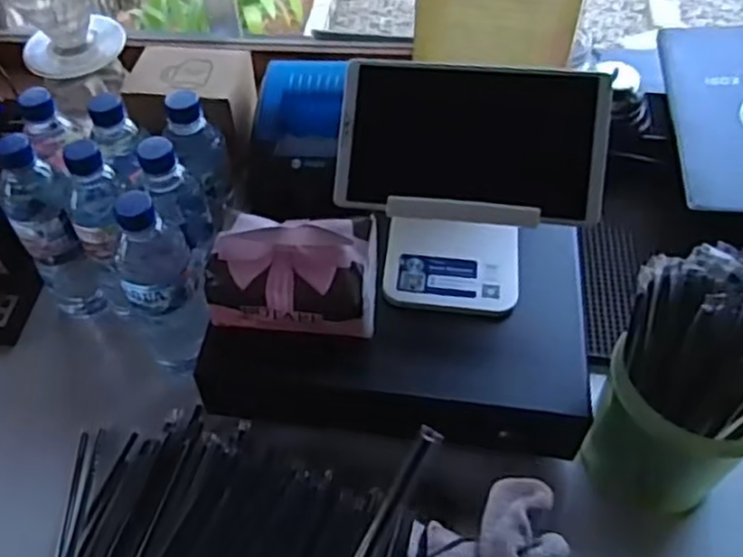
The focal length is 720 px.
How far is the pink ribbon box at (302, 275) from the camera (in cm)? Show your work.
Endpoints: (205, 275), (376, 275)
Actual size ≈ 14.9 cm
Size in the image = 376 − 205 = 171 px
Depth = focal length × actual size ÷ size in the image = 720 × 14.9 ÷ 171 = 62.7 cm
